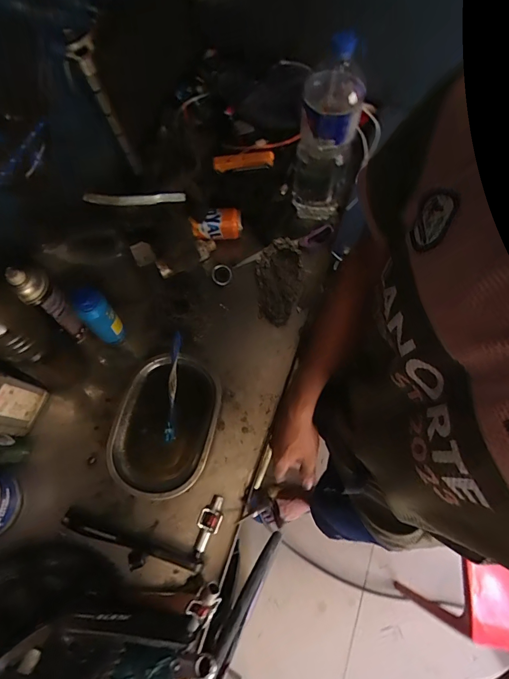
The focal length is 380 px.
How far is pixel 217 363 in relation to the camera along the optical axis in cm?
65.4

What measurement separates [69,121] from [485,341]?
54.0 centimetres

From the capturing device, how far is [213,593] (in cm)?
45.7

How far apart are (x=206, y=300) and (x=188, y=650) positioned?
50.6 cm

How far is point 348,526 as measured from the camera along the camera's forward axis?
2.454 ft

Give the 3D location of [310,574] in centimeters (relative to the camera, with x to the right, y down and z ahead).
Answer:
(19.0, 80.2, 129.3)

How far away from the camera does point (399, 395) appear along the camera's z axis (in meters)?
0.365

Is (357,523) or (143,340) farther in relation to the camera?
(357,523)

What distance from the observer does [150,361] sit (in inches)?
24.97

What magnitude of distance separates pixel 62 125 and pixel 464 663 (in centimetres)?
166.9

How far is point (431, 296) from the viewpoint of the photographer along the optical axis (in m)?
0.270

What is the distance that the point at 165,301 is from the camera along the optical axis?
2.216ft

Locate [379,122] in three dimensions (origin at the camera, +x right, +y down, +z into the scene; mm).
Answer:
(274, -477, 833)

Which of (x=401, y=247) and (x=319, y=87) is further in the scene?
(x=319, y=87)

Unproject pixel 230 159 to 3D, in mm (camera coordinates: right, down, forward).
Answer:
(-44, -333, 703)

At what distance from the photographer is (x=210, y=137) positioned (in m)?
0.713

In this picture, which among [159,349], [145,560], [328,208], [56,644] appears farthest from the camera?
[328,208]

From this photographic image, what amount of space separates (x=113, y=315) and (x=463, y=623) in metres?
1.050

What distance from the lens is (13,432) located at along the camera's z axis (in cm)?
56.9

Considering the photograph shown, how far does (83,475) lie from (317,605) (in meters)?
1.069

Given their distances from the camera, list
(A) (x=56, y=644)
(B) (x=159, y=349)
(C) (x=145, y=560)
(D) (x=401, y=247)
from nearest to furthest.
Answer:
(D) (x=401, y=247), (A) (x=56, y=644), (C) (x=145, y=560), (B) (x=159, y=349)

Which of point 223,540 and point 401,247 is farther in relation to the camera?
point 223,540

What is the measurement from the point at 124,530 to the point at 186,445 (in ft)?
0.478
